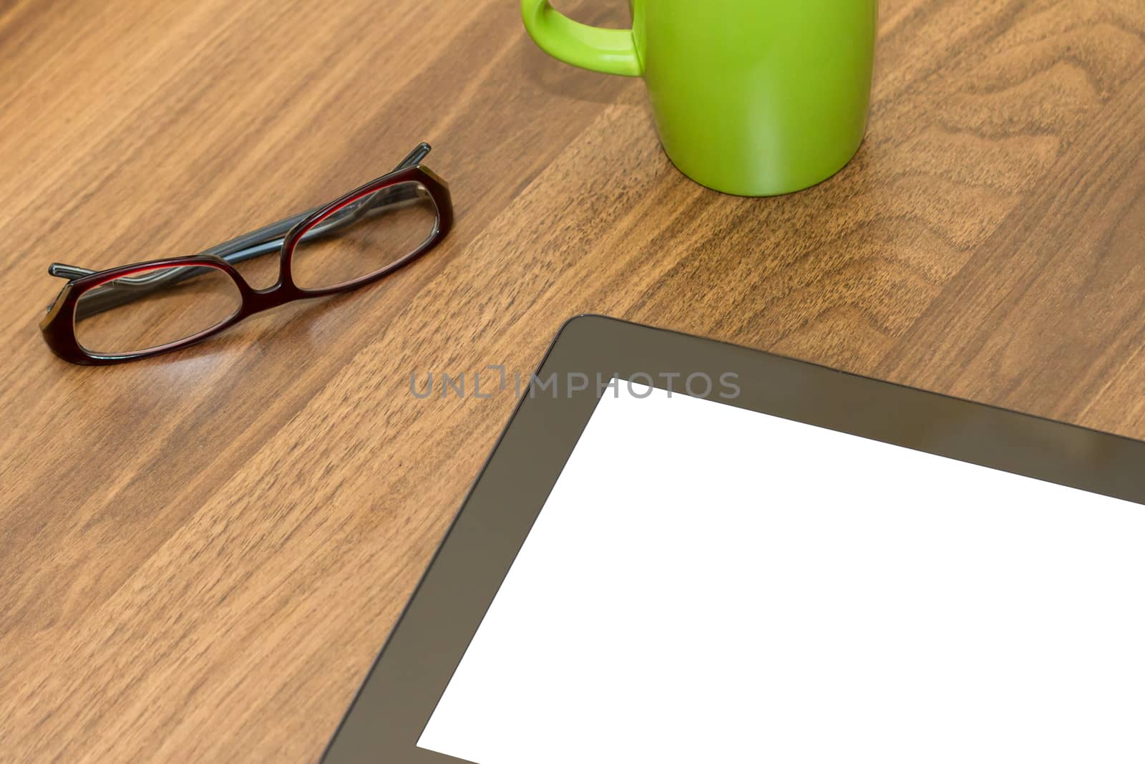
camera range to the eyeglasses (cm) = 57
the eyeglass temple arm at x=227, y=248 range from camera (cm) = 57
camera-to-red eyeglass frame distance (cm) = 55
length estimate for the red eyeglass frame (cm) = 13
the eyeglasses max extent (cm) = 14
